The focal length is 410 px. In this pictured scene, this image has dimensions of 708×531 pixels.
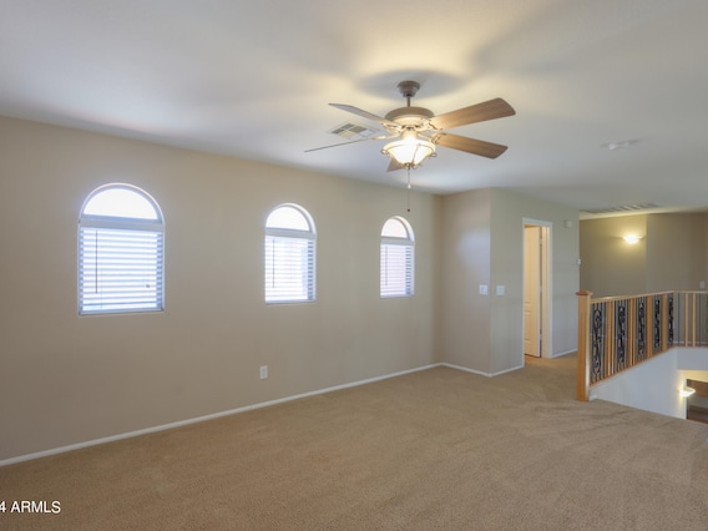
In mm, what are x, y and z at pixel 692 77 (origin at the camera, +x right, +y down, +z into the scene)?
(1870, -1036, 2200)

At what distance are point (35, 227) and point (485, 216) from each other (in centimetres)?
462

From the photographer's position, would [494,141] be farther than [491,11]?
Yes

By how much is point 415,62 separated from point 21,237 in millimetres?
3003

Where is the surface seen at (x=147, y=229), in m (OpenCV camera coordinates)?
(-1.75, -0.30, 3.57)

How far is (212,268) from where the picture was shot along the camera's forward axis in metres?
3.90

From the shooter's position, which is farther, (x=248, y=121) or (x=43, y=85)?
(x=248, y=121)

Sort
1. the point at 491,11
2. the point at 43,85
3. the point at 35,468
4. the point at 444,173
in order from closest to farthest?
the point at 491,11
the point at 43,85
the point at 35,468
the point at 444,173

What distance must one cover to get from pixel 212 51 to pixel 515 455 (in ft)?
10.7

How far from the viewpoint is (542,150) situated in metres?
3.60

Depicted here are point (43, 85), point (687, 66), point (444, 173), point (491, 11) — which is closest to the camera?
point (491, 11)

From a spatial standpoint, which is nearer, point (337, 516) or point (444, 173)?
point (337, 516)

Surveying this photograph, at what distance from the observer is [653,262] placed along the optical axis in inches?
290

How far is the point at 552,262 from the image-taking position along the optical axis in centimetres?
624

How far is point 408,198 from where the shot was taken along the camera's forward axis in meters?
5.42

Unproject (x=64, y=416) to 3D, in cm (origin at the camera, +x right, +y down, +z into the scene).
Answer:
(-219, 115, 321)

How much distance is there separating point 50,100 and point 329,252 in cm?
273

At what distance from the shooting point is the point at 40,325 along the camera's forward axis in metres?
3.13

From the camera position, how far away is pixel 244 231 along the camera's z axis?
4.09 metres

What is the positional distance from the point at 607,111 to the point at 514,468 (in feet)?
8.28

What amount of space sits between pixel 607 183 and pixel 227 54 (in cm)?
464

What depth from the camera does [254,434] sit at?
11.5 ft

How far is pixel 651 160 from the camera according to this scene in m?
3.84
